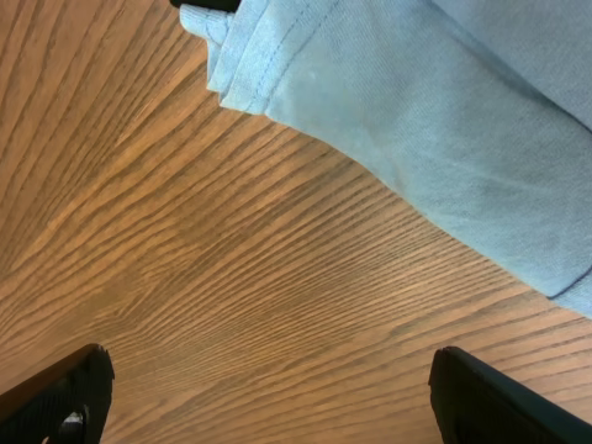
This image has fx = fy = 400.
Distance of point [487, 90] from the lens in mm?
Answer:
around 121 mm
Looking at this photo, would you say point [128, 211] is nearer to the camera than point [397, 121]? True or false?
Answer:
false
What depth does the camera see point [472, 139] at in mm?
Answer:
around 128 mm
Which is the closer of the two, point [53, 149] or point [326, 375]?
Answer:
point [53, 149]
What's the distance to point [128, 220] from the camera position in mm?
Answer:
around 223 mm
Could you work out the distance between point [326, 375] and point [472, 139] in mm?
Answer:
around 182 mm
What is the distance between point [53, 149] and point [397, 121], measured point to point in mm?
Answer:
around 181 mm
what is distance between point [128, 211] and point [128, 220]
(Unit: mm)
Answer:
around 6 mm
